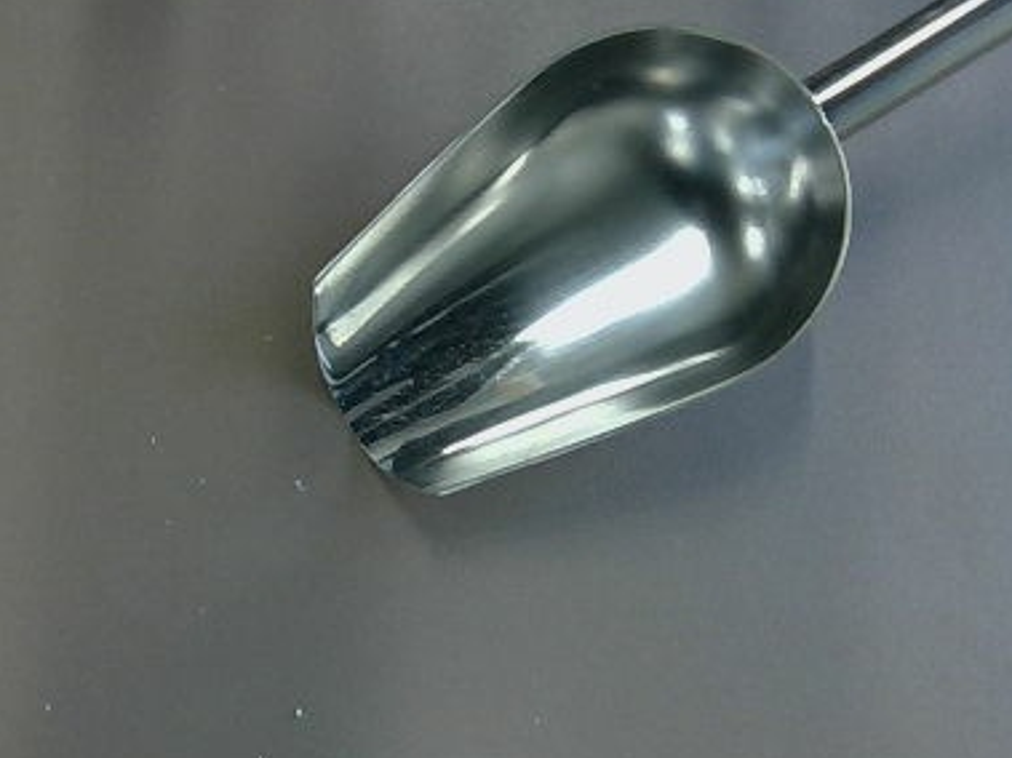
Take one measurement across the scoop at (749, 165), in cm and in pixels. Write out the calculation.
True span ≈ 7.8 cm
Edge pixels: (682, 30), (819, 304)
Span in pixels = √((819 - 682)² + (304 - 30)²) = 306 px
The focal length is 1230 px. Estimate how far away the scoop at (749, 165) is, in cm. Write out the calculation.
Depth = focal length · true span / span in pixels = 1230 · 7.8 / 306 = 31.4 cm
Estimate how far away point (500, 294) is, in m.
0.331
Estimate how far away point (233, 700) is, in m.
0.340
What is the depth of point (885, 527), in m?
0.336
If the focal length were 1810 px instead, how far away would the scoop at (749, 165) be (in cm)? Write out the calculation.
Depth = focal length · true span / span in pixels = 1810 · 7.8 / 306 = 46.1 cm
